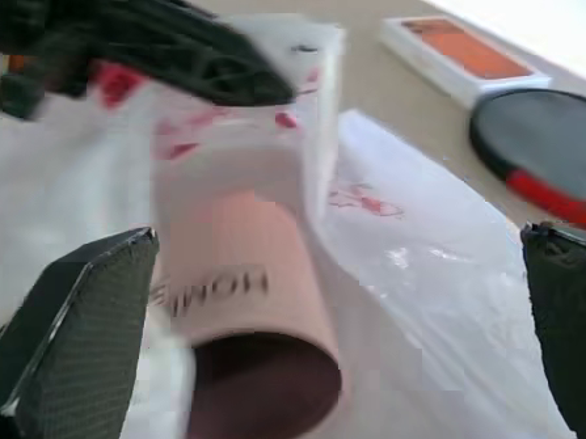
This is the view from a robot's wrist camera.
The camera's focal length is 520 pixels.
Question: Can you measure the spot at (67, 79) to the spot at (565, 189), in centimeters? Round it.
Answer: about 34 cm

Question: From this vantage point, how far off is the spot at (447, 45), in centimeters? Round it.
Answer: about 54 cm

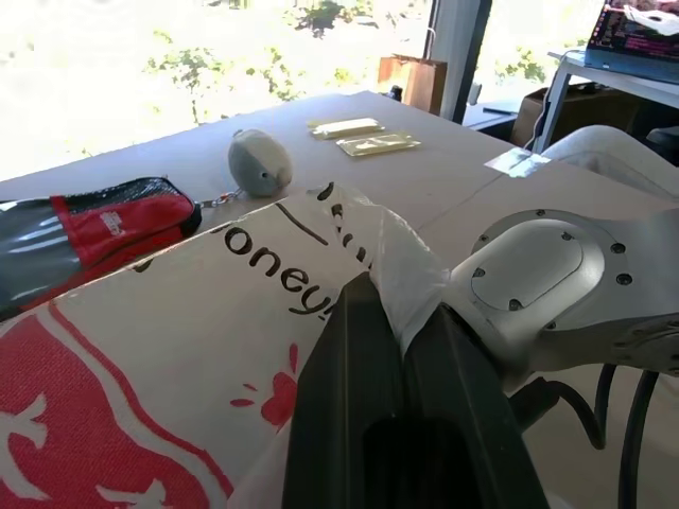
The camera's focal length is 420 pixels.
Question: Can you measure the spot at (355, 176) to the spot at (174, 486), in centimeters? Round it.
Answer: about 49 cm

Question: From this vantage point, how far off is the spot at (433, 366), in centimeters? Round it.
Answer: about 6 cm

